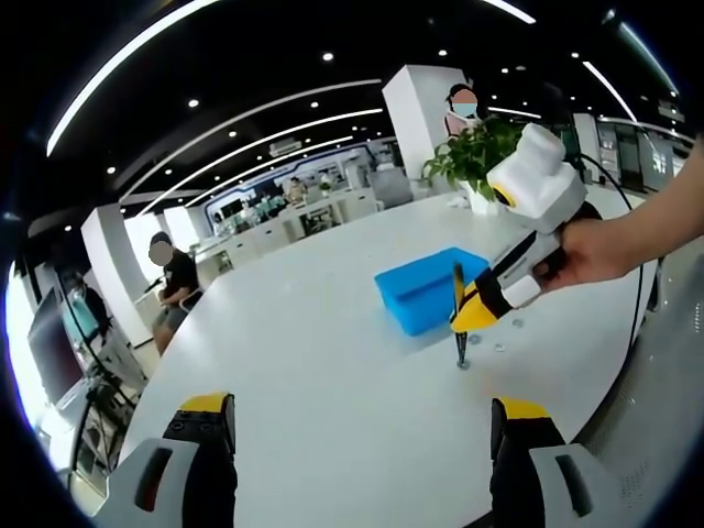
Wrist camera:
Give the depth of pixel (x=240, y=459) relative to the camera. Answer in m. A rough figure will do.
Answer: 0.19 m
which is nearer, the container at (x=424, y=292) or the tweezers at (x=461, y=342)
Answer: the tweezers
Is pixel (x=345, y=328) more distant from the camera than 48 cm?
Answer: nope
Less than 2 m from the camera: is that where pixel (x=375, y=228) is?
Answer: yep
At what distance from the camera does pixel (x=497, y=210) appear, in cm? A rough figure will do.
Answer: 67 cm
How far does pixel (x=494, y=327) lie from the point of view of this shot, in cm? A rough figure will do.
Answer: 28 cm
